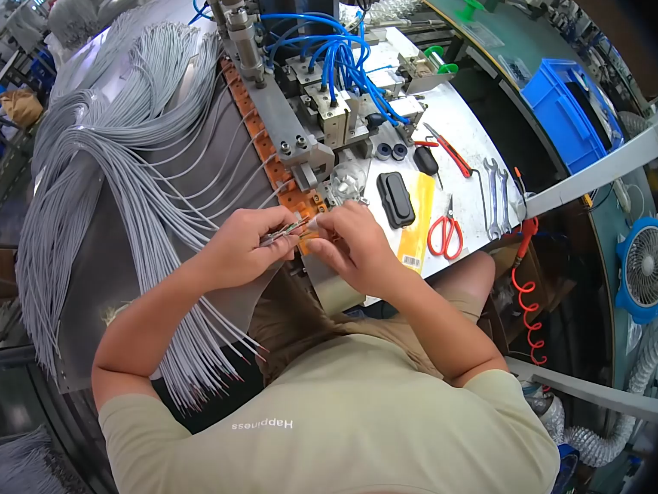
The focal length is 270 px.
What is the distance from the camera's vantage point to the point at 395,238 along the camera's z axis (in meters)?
0.486

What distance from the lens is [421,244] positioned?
0.492 m

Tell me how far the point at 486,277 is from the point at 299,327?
1.593ft

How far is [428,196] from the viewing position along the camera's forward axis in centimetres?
50.5

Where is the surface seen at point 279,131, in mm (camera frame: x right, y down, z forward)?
(-57, -139, 294)

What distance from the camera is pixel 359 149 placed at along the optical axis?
1.677 feet

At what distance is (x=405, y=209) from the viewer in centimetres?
47.1

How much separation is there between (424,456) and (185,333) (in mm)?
337

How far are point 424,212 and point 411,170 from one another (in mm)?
92

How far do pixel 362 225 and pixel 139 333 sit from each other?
297 mm

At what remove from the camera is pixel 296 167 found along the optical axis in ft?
1.106

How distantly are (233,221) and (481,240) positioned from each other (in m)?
0.493

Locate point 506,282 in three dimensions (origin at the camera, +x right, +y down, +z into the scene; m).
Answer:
(0.773, 0.143, 0.948)

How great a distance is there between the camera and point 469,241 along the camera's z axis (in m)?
0.501

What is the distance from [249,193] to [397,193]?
265 millimetres

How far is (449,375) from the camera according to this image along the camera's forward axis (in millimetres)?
333

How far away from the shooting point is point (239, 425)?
0.206m

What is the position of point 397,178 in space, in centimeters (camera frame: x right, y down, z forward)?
(13.2, -12.9, 48.1)
